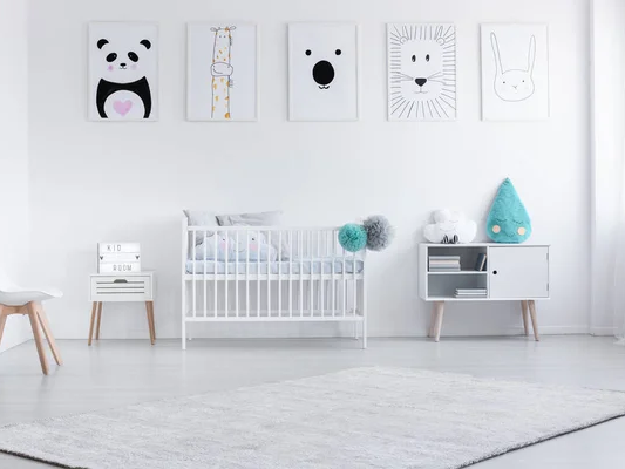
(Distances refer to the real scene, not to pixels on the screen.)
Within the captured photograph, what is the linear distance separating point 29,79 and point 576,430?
13.5ft

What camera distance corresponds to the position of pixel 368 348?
5.02 metres

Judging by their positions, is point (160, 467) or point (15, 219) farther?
point (15, 219)

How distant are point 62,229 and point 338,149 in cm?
183

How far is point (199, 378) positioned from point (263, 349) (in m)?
1.08

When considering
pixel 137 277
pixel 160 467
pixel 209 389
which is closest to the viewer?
pixel 160 467

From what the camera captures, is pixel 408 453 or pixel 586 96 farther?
pixel 586 96

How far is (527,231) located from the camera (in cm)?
563

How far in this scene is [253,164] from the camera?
5.63m

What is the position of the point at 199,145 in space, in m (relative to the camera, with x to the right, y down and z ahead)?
(-0.72, -0.56, 5.61)

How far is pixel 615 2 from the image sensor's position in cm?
567

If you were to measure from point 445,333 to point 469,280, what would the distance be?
1.26 feet

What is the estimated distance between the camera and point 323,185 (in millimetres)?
5649

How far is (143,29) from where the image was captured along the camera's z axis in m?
5.58

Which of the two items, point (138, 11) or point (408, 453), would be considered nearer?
point (408, 453)

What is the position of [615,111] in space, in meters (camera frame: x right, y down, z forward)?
(1.94, -0.79, 5.66)

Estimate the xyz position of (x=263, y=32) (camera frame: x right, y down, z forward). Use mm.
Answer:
(-315, -1293, 5626)

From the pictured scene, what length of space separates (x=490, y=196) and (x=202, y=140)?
189 centimetres

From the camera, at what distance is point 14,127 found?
524cm

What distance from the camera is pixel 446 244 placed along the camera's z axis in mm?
5356

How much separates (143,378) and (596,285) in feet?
10.3

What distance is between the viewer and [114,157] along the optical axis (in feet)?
18.3

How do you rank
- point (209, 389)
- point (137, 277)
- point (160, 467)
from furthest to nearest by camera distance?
point (137, 277), point (209, 389), point (160, 467)
